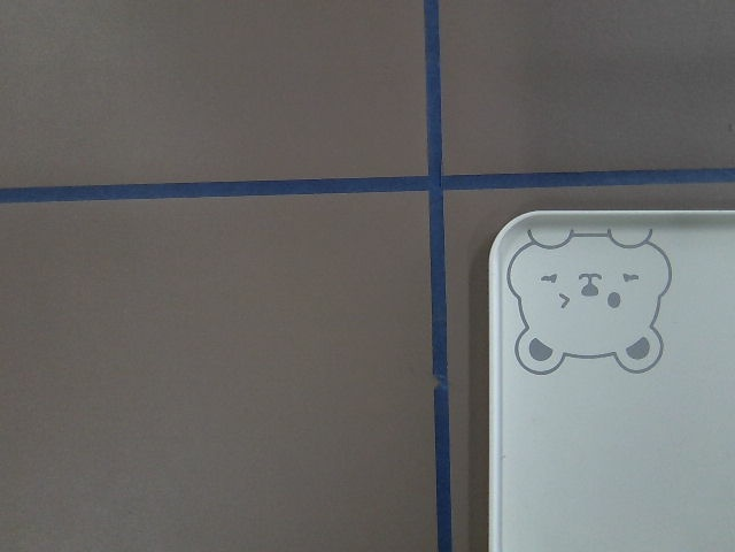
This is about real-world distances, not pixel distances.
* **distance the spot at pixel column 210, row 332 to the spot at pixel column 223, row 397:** 4.5 cm.
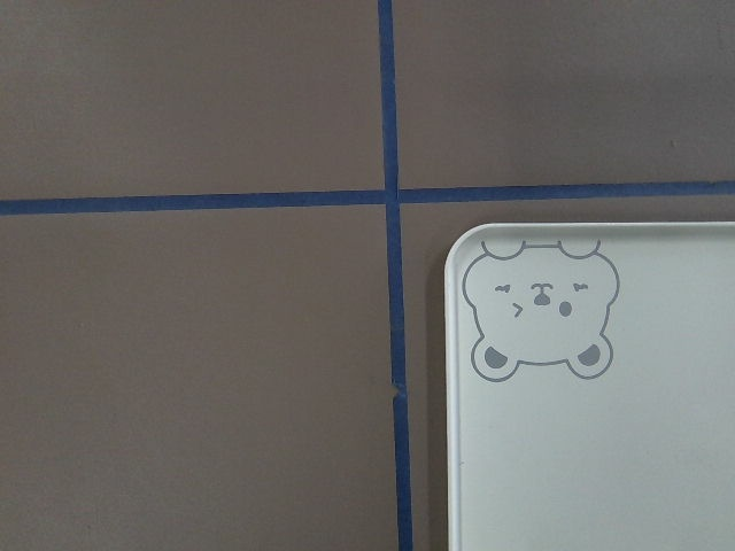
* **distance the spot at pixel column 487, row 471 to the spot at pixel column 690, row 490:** 15.1 cm.
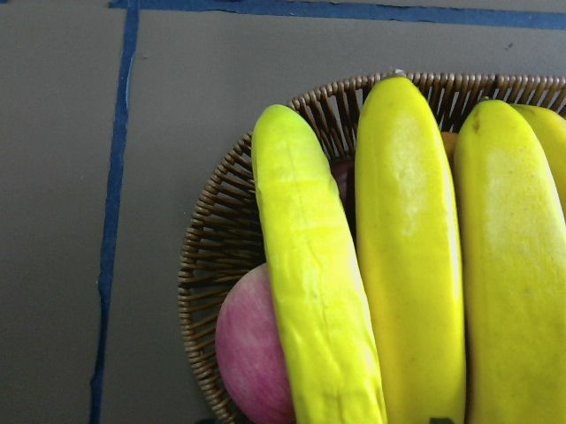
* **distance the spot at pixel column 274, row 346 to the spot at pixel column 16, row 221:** 21.4 cm.
